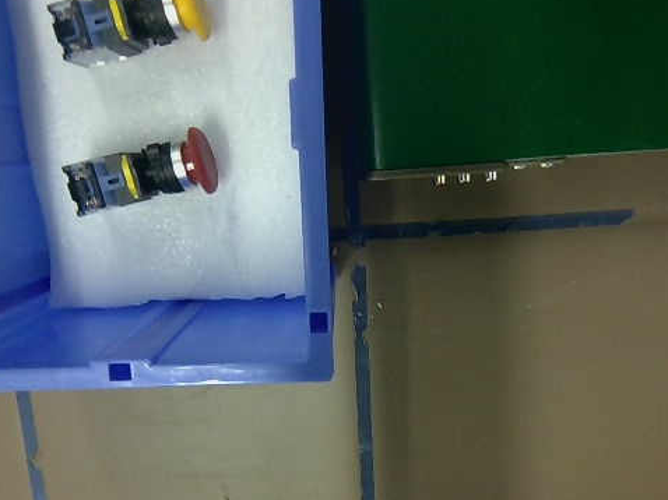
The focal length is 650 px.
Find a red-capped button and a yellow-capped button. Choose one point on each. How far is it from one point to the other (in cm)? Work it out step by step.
Red-capped button: pixel (144, 178), depth ~ 36.4 cm
Yellow-capped button: pixel (133, 17), depth ~ 34.7 cm
Offset across the image ~ 8.3 cm
Depth offset = 36.4 - 34.7 = 1.7 cm
Straight-line distance = sqrt(offset across the image**2 + depth offset**2) = sqrt(8.3**2 + 1.7**2) = 8.5 cm
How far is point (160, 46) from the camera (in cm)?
37.5
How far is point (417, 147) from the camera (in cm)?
34.7
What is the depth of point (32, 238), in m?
0.40
